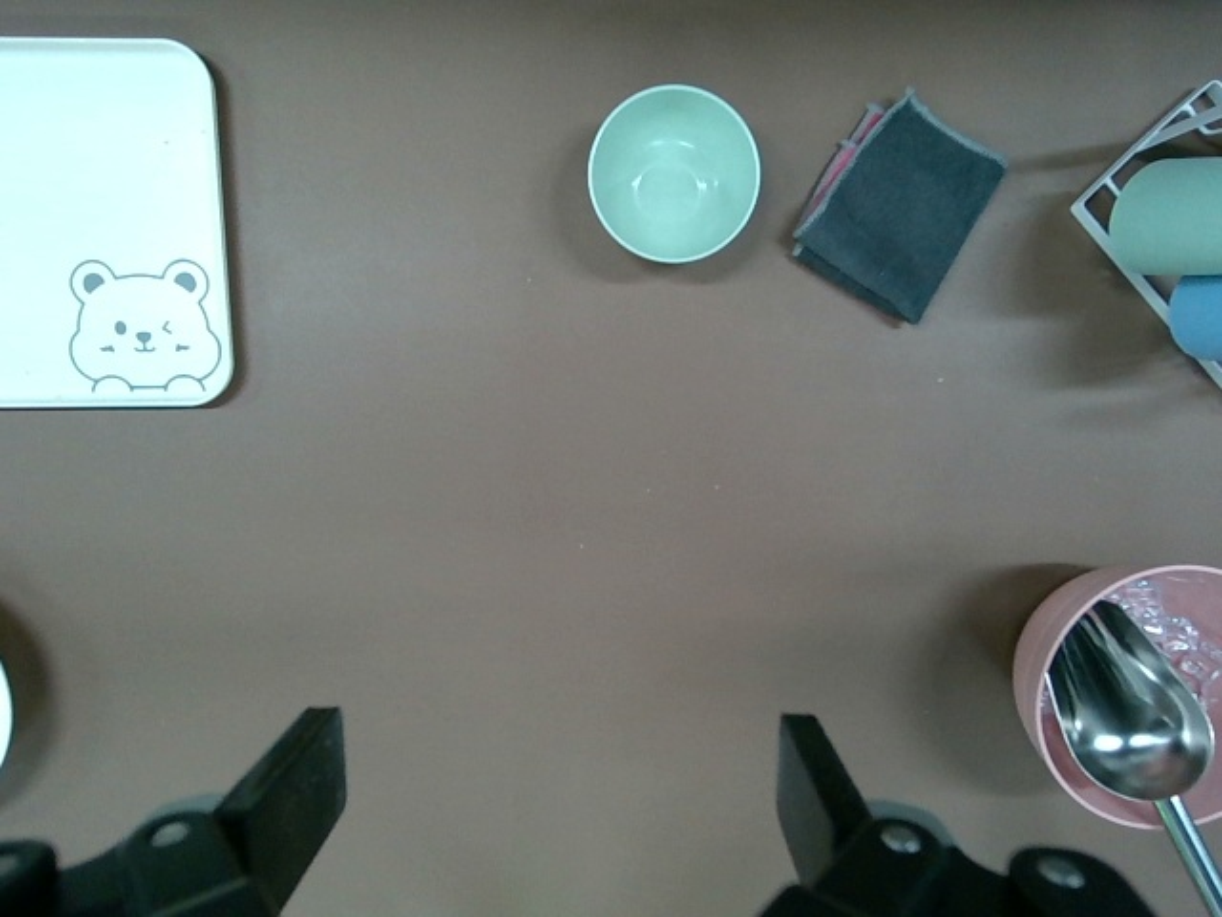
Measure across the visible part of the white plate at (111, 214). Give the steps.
Physical size ≈ 27.1 cm
Opposite edges: (116, 41), (116, 405)
Apparent size = 405 − 41 = 364 px
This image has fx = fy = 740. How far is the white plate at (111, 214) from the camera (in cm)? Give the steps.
Depth = focal length × physical size ÷ apparent size = 740 × 27.1 ÷ 364 = 55.1 cm
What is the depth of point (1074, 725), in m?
0.55
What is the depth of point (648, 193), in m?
0.55
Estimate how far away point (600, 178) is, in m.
0.53
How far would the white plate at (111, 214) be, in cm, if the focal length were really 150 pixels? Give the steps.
Depth = focal length × physical size ÷ apparent size = 150 × 27.1 ÷ 364 = 11.2 cm
